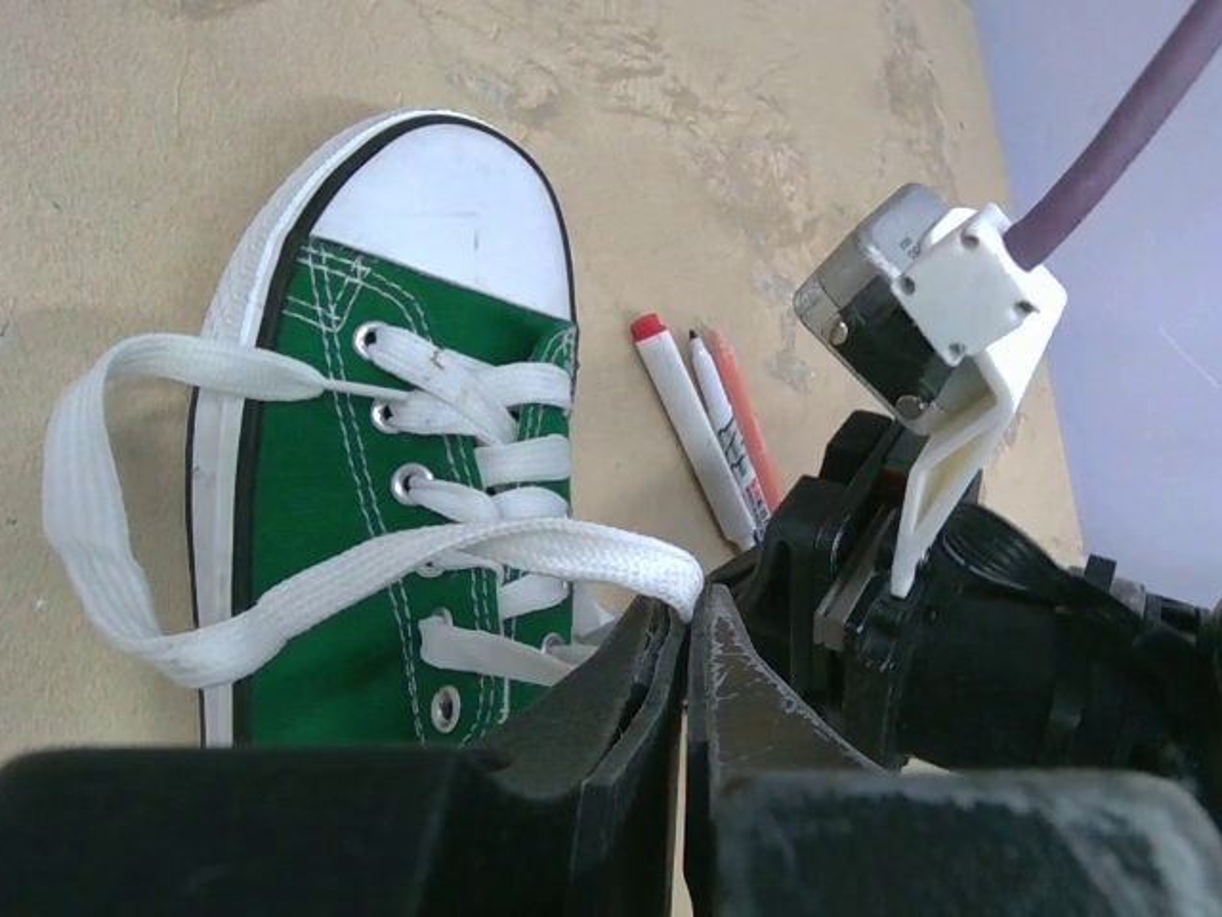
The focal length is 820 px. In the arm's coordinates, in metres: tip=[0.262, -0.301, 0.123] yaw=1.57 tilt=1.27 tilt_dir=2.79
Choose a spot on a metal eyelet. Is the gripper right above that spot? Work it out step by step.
Metal eyelet: at (447, 698)
Going straight down, the gripper lands at: (511, 622)
Gap right in the picture ≈ -0.010 m
Gap up in the picture ≈ -0.016 m
Picture right, in the arm's axes = (cos(yaw), sin(yaw)) = (cos(1.57), sin(1.57)) = (0.001, 1.000)
Picture up, in the arm's axes = (-sin(yaw), cos(yaw)) = (-1.000, 0.001)
Move = gap right * picture right + gap up * picture up = -0.010 * (0.001, 1.000) + (-0.016) * (-1.000, 0.001) = (0.016, -0.010) m
New position = tip + move = (0.262, -0.301) + (0.016, -0.010) = (0.278, -0.311) m
Length of the move = sqrt(0.016^2 + (-0.010)^2) = 0.019 m
Lined up (within 0.02 m)? 0.019 < 0.02, so yes
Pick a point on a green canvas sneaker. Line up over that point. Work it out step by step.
Green canvas sneaker: at (390, 549)
Going straight down, the gripper lands at: (511, 622)
Gap right in the picture ≈ -0.038 m
Gap up in the picture ≈ 0.009 m
Picture right, in the arm's axes = (cos(yaw), sin(yaw)) = (cos(1.57), sin(1.57)) = (0.001, 1.000)
Picture up, in the arm's axes = (-sin(yaw), cos(yaw)) = (-1.000, 0.001)
Move = gap right * picture right + gap up * picture up = -0.038 * (0.001, 1.000) + 0.009 * (-1.000, 0.001) = (-0.009, -0.038) m
New position = tip + move = (0.262, -0.301) + (-0.009, -0.038) = (0.253, -0.339) m
Length of the move = sqrt((-0.009)^2 + (-0.038)^2) = 0.039 m
Lined up to begin with (within 0.02 m)? 0.039 >= 0.02, so no
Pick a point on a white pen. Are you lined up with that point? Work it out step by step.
White pen: at (722, 419)
Going straight down, the gripper lands at: (511, 622)
Gap right in the picture ≈ 0.120 m
Gap up in the picture ≈ 0.091 m
Picture right, in the arm's axes = (cos(yaw), sin(yaw)) = (cos(1.57), sin(1.57)) = (0.001, 1.000)
Picture up, in the arm's axes = (-sin(yaw), cos(yaw)) = (-1.000, 0.001)
Move = gap right * picture right + gap up * picture up = 0.120 * (0.001, 1.000) + 0.091 * (-1.000, 0.001) = (-0.091, 0.120) m
New position = tip + move = (0.262, -0.301) + (-0.091, 0.120) = (0.171, -0.181) m
Length of the move = sqrt((-0.091)^2 + 0.120^2) = 0.151 m
Lined up (within 0.02 m)? 0.151 >= 0.02, so no
